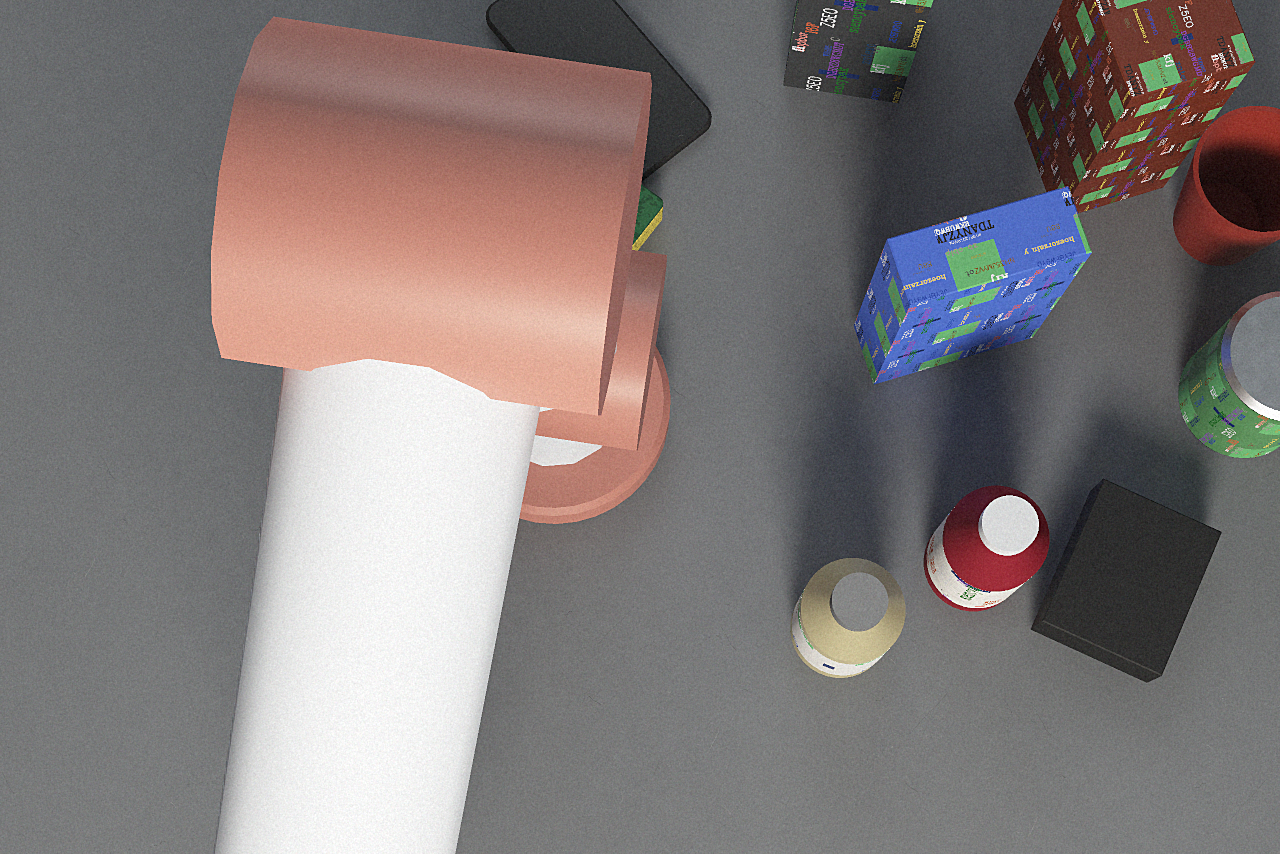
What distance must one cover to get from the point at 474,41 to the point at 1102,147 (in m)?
0.394

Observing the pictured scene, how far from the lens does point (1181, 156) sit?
4.435ft

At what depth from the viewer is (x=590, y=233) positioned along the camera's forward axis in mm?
642

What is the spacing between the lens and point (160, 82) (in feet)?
4.667

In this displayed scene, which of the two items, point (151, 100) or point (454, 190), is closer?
point (454, 190)

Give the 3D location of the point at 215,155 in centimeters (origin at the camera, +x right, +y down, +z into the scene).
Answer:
(-25.7, -16.4, 141.3)

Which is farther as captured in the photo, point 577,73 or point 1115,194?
point 1115,194

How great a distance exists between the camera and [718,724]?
1.344 metres

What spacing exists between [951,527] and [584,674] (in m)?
0.234

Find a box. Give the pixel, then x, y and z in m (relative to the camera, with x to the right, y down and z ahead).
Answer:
(969, 284), at (0.171, -0.074, 1.211)

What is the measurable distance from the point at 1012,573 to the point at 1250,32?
1.334 ft

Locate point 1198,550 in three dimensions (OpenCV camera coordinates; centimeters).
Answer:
(31.7, 7.0, 132.7)

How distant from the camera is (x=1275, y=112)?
51.92 inches

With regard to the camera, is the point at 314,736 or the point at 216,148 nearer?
the point at 314,736

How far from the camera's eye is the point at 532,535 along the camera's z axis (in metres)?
1.366

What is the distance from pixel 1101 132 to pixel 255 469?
521 mm

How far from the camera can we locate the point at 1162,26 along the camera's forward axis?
120.9 cm

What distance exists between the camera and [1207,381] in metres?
1.314
